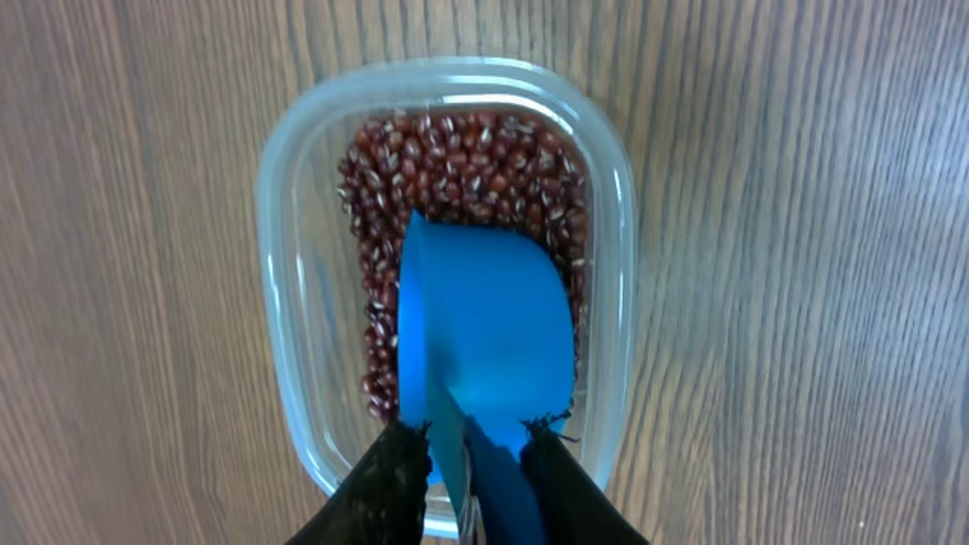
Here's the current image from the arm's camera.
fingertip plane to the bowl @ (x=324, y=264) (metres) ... 0.146
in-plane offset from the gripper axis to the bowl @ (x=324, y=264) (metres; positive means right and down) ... -0.076, 0.025
